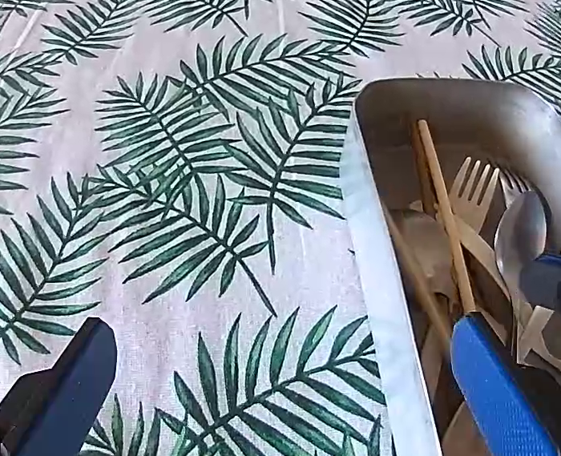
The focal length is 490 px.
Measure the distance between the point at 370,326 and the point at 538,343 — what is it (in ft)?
0.271

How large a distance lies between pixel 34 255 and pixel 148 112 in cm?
11.3

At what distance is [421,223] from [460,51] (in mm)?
182

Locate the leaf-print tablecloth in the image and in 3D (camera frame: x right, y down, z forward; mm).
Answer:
(166,142), at (-67, -50, 280)

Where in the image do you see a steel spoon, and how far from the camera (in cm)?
[518, 233], 21.1 cm

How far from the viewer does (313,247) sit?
9.85 inches

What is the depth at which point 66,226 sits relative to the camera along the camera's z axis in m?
0.246

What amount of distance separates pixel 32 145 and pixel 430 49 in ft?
0.955

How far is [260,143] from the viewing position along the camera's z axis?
285 millimetres

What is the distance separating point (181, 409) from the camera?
203 millimetres

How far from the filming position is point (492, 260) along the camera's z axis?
0.220 meters

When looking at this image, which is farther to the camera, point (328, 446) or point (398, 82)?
point (398, 82)

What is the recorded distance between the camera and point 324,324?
0.229 metres

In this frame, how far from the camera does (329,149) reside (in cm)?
28.5

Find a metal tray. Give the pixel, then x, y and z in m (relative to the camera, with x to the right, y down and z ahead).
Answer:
(369, 237), at (0.040, 0.005, 0.217)

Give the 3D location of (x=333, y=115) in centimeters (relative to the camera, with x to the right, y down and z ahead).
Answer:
(3.3, -6.9, 30.0)

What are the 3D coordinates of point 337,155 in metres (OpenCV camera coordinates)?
(0.033, -0.042, 0.283)

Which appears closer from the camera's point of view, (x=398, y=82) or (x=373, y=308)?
(x=373, y=308)

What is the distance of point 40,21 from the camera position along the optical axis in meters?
0.341

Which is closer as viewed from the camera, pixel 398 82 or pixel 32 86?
pixel 398 82
